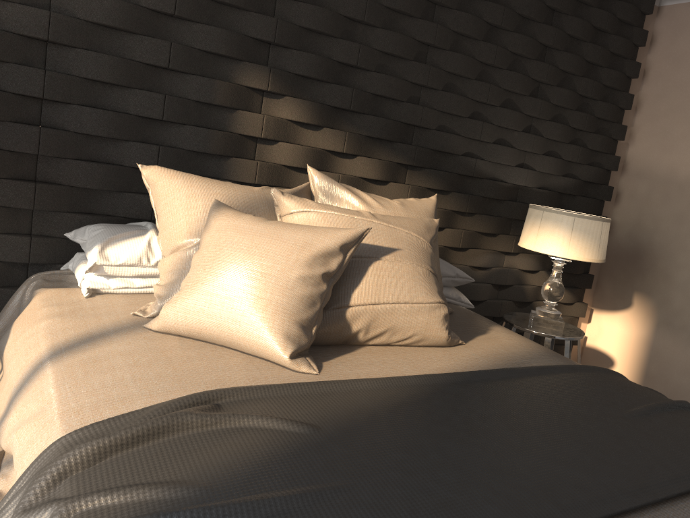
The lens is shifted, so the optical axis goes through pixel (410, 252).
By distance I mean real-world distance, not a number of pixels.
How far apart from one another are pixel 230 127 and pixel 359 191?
66cm

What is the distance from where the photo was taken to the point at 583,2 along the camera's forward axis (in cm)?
344

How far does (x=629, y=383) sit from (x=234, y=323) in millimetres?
1267

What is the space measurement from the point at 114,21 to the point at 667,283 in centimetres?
327

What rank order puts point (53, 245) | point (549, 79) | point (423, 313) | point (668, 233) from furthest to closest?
point (668, 233)
point (549, 79)
point (53, 245)
point (423, 313)

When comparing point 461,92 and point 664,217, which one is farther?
point 664,217

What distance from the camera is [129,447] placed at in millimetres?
1056

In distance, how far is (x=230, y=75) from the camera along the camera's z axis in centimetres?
245

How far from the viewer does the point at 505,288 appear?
3.60m

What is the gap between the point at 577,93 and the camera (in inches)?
140

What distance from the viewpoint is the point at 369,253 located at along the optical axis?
6.06 feet

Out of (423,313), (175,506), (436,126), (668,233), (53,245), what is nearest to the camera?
(175,506)

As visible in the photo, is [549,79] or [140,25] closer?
[140,25]

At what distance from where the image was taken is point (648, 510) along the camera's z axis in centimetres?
119

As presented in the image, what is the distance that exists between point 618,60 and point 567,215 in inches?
54.0

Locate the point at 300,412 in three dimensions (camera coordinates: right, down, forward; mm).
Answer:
(-233, 339, 1261)

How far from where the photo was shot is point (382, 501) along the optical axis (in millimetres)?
1005

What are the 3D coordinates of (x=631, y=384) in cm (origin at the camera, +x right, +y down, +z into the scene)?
(72, 43, 193)

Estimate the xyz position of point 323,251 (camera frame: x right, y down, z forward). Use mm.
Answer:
(-242, -3, 1645)

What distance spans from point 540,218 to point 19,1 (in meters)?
2.34

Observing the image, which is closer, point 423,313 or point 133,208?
point 423,313

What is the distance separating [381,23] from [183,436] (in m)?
2.19

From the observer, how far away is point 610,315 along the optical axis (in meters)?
4.05
